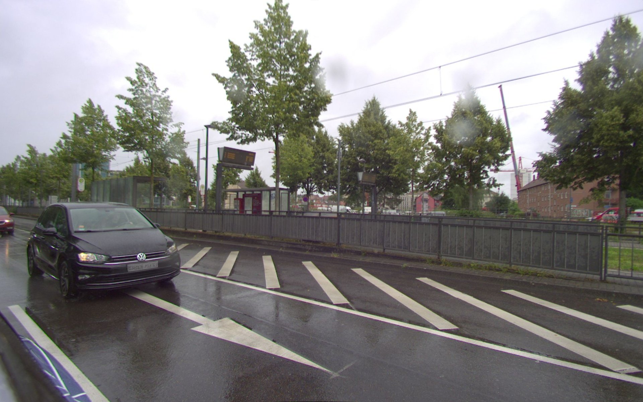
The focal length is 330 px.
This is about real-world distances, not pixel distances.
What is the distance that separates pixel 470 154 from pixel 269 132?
21.9 meters

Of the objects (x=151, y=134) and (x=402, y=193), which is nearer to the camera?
(x=151, y=134)

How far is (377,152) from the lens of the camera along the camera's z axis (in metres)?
32.1

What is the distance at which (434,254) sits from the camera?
25.0 ft

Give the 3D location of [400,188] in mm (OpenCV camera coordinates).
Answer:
(8748, -1212, 34952)

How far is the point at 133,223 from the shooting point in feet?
23.5

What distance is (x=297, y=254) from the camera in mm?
9428

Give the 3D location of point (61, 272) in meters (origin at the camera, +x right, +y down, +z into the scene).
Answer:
(-4.29, 1.19, 5.62)

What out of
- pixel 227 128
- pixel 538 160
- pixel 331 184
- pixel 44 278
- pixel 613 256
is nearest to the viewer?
pixel 613 256

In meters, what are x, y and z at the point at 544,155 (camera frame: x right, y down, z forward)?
(17.75, -3.36, 26.04)

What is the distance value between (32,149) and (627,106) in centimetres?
5375

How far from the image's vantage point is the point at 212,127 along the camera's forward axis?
1444 centimetres

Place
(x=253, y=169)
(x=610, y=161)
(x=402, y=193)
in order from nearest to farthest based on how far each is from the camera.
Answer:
(x=253, y=169) → (x=610, y=161) → (x=402, y=193)

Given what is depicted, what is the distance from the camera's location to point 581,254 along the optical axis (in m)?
5.96

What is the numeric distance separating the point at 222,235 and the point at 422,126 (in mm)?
13569

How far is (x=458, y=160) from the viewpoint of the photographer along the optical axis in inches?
1121

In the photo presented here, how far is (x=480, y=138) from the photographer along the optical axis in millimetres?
27408

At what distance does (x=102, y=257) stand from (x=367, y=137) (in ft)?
97.0

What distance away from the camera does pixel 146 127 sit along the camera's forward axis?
17.0m

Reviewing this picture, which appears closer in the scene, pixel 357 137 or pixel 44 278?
pixel 44 278

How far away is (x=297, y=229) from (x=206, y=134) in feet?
21.8

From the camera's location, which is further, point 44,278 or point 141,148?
point 141,148

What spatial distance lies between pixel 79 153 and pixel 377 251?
76.4 ft
